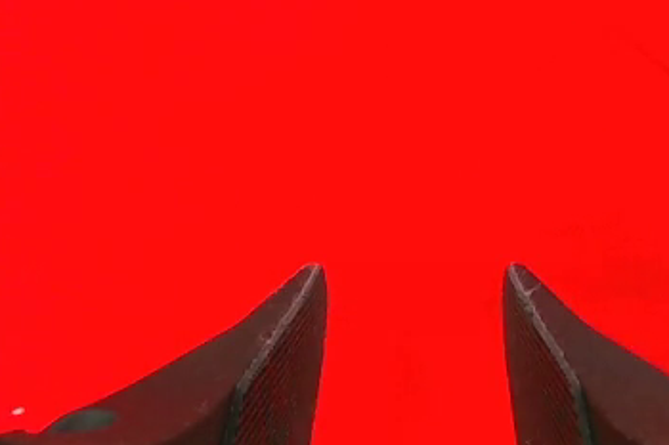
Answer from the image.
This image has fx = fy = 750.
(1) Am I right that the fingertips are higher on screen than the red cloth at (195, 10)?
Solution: no
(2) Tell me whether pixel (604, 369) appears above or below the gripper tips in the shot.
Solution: below
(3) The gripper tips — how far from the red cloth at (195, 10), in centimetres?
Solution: 14.0
